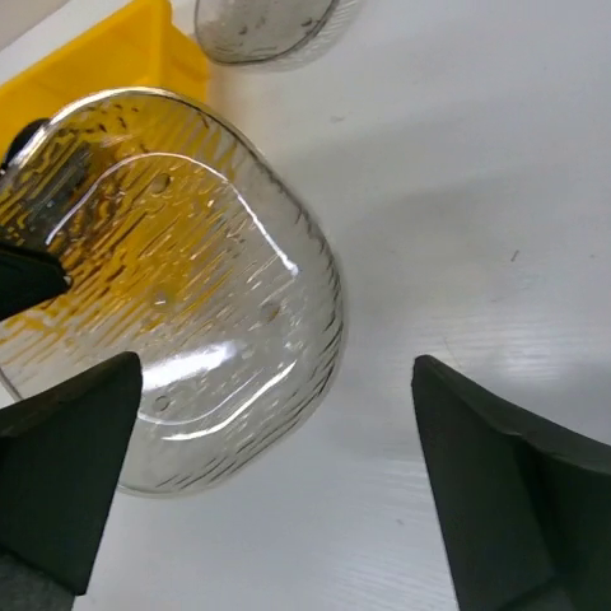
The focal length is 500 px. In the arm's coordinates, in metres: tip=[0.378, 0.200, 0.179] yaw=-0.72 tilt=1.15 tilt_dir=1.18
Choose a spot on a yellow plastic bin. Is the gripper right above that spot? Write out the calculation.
Yellow plastic bin: pixel (136, 47)
Where the gripper would land: (455, 376)
Gap right in the picture ≈ -0.238 m
Gap up in the picture ≈ 0.277 m
Picture right, in the arm's axes = (cos(yaw), sin(yaw)) = (cos(-0.72), sin(-0.72)) = (0.752, -0.659)
Picture up, in the arm's axes = (-sin(yaw), cos(yaw)) = (0.659, 0.752)
Move = gap right × picture right + gap up × picture up = -0.238 × (0.752, -0.659) + 0.277 × (0.659, 0.752) = (0.004, 0.365) m
Target = tip + move = (0.378, 0.200) + (0.004, 0.365) = (0.382, 0.565) m
Distance to move = √(0.004² + 0.365²) = 0.365 m
Lined up (within 0.02 m)? 0.365 ≥ 0.02, so no
